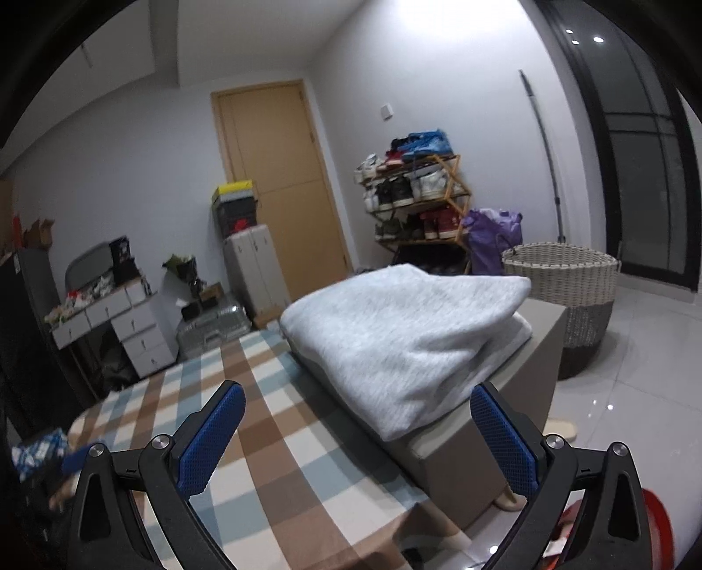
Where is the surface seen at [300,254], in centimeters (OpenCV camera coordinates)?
(-55.4, -46.8, 250.3)

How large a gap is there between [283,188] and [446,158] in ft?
5.162

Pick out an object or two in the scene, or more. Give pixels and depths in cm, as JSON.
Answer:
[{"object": "flat grey-green box-shaped stand", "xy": [465, 443], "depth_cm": 23.4}, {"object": "woven cream-and-grey basket", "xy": [571, 285], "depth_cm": 68.6}, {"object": "folded light grey fleece garment", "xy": [408, 333], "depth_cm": 28.6}]

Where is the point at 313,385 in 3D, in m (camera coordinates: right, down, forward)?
(-0.082, 0.148, 0.474)

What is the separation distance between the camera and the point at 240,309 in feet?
5.301

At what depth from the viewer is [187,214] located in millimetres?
1857

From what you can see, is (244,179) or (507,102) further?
(244,179)

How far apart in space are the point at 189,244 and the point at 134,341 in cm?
92.7

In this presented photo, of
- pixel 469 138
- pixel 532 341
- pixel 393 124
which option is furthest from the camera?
pixel 393 124

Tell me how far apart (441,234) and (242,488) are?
1371 millimetres

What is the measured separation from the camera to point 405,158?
1.285 metres

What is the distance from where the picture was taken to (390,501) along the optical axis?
0.763ft

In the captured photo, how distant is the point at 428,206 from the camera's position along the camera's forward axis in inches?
56.52

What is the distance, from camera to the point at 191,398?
1.626ft

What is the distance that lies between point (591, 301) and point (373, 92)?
1963 millimetres

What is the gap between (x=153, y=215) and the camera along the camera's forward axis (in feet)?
5.526

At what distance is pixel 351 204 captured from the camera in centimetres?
245.5

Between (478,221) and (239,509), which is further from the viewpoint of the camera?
(478,221)
